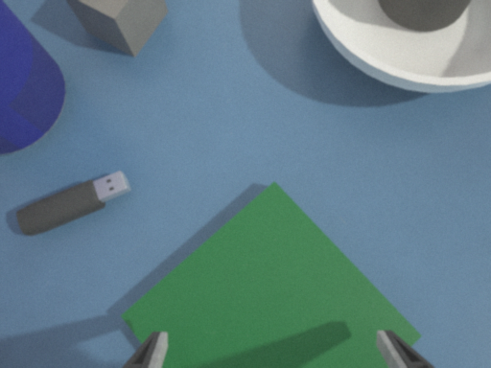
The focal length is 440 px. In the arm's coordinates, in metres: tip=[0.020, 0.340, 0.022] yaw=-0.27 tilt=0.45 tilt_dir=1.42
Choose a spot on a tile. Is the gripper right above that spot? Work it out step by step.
Tile: pixel (268, 298)
Going straight down, the gripper lands at: (271, 335)
Gap right in the picture ~ 0.000 m
Gap up in the picture ~ 0.012 m
Picture right, in the arm's axes = (cos(yaw), sin(yaw)) = (cos(-0.27), sin(-0.27)) = (0.964, -0.267)
Picture up, in the arm's axes = (-sin(yaw), cos(yaw)) = (0.267, 0.964)
Move = gap right * picture right + gap up * picture up = 0.000 * (0.964, -0.267) + 0.012 * (0.267, 0.964) = (0.003, 0.012) m
Goal = tip + move = (0.020, 0.340) + (0.003, 0.012) = (0.023, 0.352) m
Length of the move = sqrt(0.003**2 + 0.012**2) = 0.012 m
Lined up (within 0.02 m)? 0.012 < 0.02, so yes
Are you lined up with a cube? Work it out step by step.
Cube: pixel (120, 20)
Going straight down, the gripper lands at: (271, 335)
Gap right in the picture ~ -0.058 m
Gap up in the picture ~ 0.121 m
Picture right, in the arm's axes = (cos(yaw), sin(yaw)) = (cos(-0.27), sin(-0.27)) = (0.964, -0.267)
Picture up, in the arm's axes = (-sin(yaw), cos(yaw)) = (0.267, 0.964)
Move = gap right * picture right + gap up * picture up = -0.058 * (0.964, -0.267) + 0.121 * (0.267, 0.964) = (-0.024, 0.132) m
Goal = tip + move = (0.020, 0.340) + (-0.024, 0.132) = (-0.004, 0.472) m
Length of the move = sqrt((-0.024)**2 + 0.132**2) = 0.134 m
Lined up (within 0.02 m)? 0.134 >= 0.02, so no
